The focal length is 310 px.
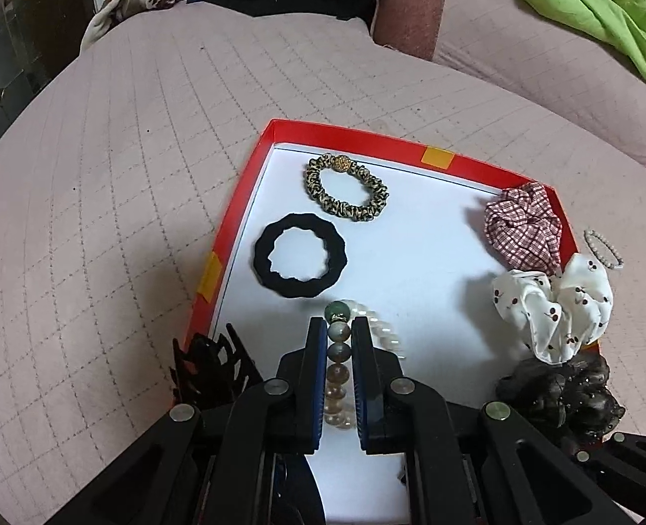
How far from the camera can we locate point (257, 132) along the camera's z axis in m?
0.25

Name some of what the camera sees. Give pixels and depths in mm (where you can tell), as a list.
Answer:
- leopard hair tie [346,186]
- bolster [516,48]: 339 mm
- checked scrunchie [524,223]: 196 mm
- black hair tie [301,256]
- cherry-print scrunchie [554,304]: 133 mm
- pink quilted bed [92,193]: 203 mm

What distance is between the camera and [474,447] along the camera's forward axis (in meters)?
0.06

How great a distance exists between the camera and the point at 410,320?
0.577 ft

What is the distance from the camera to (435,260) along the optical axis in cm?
19.9

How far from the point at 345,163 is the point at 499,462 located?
212 mm

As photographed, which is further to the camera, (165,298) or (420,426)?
(165,298)

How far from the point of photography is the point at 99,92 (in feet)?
0.89

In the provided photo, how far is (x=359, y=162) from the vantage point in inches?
9.10

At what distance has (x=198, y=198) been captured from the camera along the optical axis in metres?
0.21

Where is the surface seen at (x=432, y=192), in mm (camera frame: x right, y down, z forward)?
(87, -55, 228)

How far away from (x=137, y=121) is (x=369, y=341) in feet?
0.99

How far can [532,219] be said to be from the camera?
0.20m

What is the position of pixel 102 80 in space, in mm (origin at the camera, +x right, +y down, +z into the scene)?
(-311, -244, 286)

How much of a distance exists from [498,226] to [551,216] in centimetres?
6.1

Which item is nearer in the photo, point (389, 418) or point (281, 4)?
point (389, 418)

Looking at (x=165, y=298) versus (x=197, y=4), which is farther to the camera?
(x=197, y=4)

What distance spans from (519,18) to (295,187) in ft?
1.60
